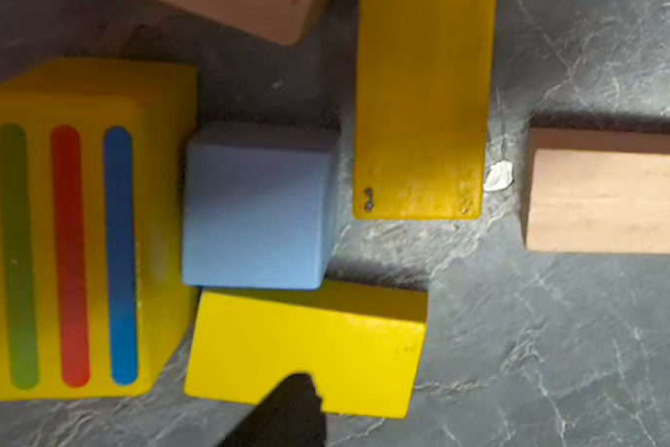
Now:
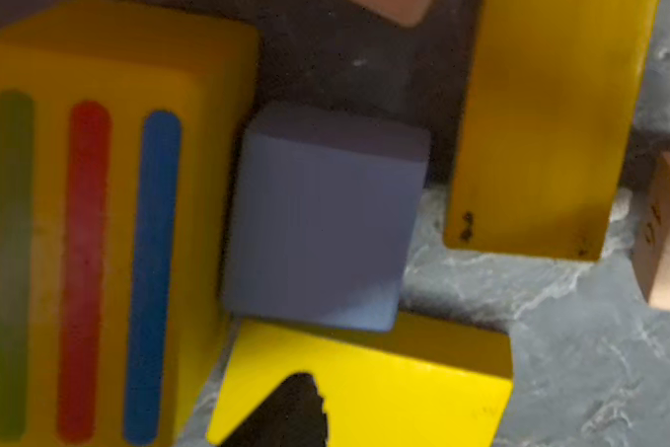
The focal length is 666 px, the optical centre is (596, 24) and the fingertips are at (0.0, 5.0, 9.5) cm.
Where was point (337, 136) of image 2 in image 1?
[258, 139]
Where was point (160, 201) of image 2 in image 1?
[121, 195]
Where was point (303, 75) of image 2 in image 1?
[235, 98]
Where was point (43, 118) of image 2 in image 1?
[32, 143]
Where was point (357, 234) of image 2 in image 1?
[282, 214]
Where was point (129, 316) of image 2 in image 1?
[108, 288]
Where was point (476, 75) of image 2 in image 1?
[360, 81]
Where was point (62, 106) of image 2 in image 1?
[44, 131]
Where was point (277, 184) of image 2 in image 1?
[216, 181]
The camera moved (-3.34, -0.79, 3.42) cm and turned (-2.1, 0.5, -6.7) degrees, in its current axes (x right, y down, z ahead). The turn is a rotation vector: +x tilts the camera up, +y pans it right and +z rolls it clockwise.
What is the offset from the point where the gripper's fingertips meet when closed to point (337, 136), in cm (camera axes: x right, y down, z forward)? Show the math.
Match in image 1: (258, 139)
Lens distortion: small
Corrected for the turn = (258, 139) rotated by (2.1, -0.5, 6.7) degrees = (243, 74)
Disparity in x = 243 - 337 = -94 px
Pixels from centre = 243 - 596 = -353 px
Depth = (focal length * move right - pixels from centre * move ahead) / disparity = (666 * (-3.34) - (-353) * 3.42) / (-94) = (-2224.44 - (-1207.26)) / (-94) = -1017.18 / (-94) = 10.8 cm
Right of the camera = (x - centre x) * depth / focal length = (337 - 596) * 10.8 / 666 = -4.2 cm
Down from the camera = (y - centre y) * depth / focal length = (136 - 24) * 10.8 / 666 = 1.8 cm
Offset = (right, down, depth) - fingertips = (-4.2, 1.8, 10.8) - (0.0, 5.0, 9.5) = (-4.2, -3.2, 1.3) cm
Between the fingers? no
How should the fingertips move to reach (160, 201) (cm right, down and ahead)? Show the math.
Match in image 1: (121, 195)
Lens distortion: small
Corrected for the turn = (121, 195) rotated by (2.1, -0.5, 6.7) degrees = (100, 114)
Disparity in y = 114 - 201 = -87 px
Pixels from centre = 114 - 24 = 90 px
Depth = (focal length * move down - pixels from centre * move ahead) / disparity = (666 * (-0.79) - 90 * 3.42) / (-87) = (-526.14 - 307.8) / (-87) = -833.94 / (-87) = 9.6 cm
Right of the camera ~ -6.3 cm
Down from the camera ~ 2.4 cm
Offset = (right, down, depth) - fingertips = (-6.3, 2.4, 9.6) - (0.0, 5.0, 9.5) = (-6.3, -2.6, 0.1) cm
Between the fingers? no
